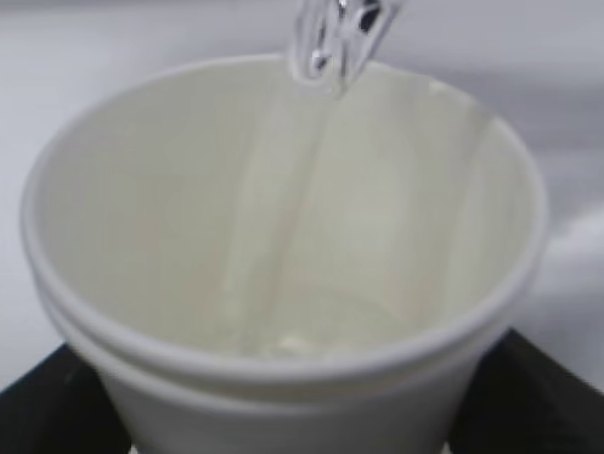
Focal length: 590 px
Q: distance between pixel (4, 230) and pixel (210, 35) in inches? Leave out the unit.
6.1
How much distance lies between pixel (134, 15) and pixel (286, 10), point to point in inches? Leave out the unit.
3.3
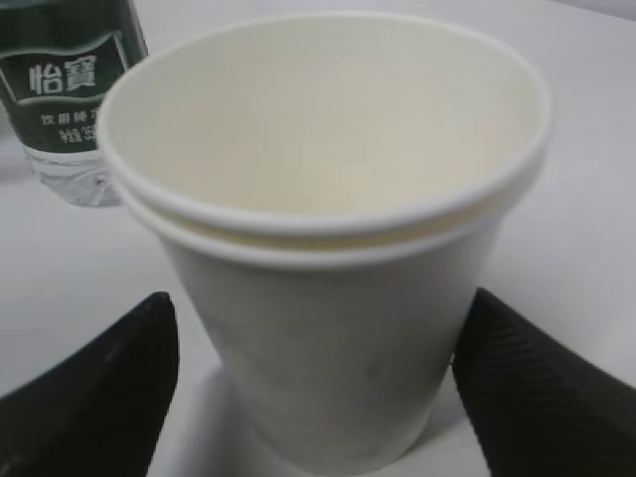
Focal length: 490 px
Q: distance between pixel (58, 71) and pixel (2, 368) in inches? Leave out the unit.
3.8
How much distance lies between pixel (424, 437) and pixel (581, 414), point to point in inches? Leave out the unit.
2.7
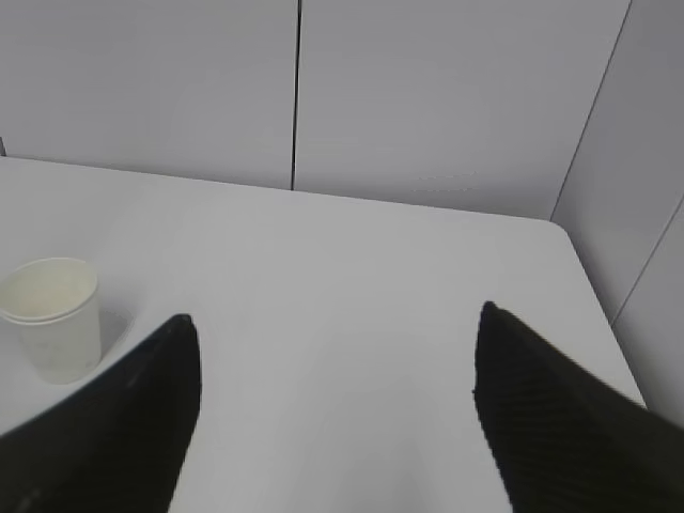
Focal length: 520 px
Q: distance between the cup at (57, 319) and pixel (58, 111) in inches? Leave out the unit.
16.1
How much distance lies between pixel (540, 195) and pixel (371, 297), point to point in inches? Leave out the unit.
13.9
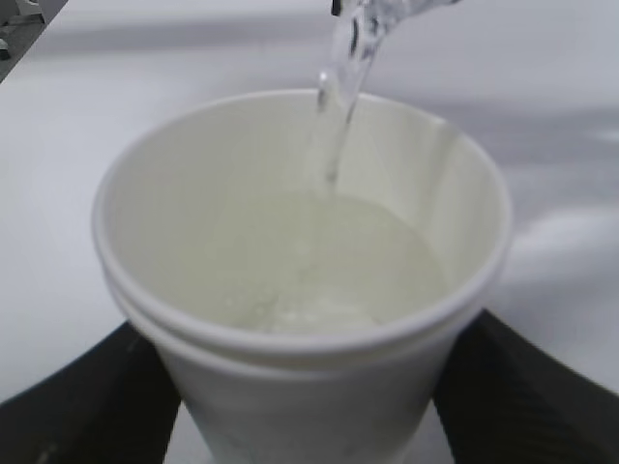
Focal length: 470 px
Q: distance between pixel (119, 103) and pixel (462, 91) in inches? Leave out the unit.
8.2
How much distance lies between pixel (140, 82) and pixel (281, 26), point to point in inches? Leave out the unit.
4.8
